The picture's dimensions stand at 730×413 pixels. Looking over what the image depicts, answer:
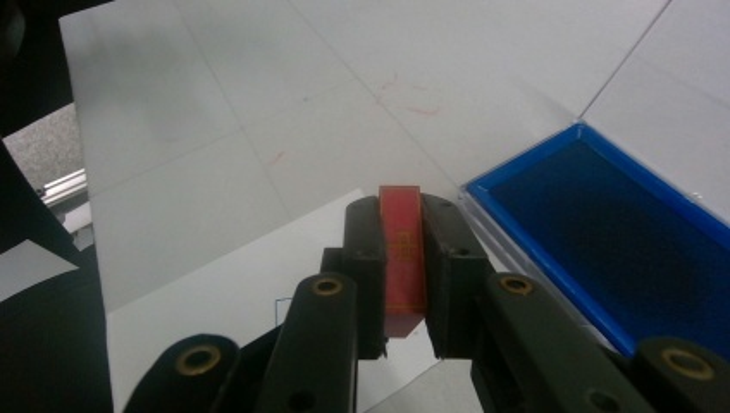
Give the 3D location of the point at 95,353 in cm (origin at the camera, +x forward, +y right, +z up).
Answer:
(18.7, -13.5, -7.4)

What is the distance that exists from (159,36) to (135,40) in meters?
0.022

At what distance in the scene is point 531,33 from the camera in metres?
0.288

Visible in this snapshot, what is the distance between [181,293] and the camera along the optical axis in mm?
195

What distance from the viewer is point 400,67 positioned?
0.917 ft

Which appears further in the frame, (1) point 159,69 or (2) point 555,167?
(1) point 159,69

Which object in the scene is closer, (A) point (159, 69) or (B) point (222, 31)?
(A) point (159, 69)

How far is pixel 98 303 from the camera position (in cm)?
20.8

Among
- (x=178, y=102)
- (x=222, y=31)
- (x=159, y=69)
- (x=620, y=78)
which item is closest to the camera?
(x=620, y=78)

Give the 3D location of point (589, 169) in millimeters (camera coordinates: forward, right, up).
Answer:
(195, 119, 20)

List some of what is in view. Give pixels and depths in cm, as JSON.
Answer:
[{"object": "small red block", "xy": [400, 253], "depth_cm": 9.5}]

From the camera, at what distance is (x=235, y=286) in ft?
0.639

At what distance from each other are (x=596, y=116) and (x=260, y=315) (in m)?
0.233

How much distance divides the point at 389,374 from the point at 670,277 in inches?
5.06

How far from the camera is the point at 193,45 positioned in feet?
1.052

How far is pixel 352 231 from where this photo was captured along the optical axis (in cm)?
9.0

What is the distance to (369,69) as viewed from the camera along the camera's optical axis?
11.11 inches

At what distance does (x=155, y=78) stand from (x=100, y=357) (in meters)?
0.216
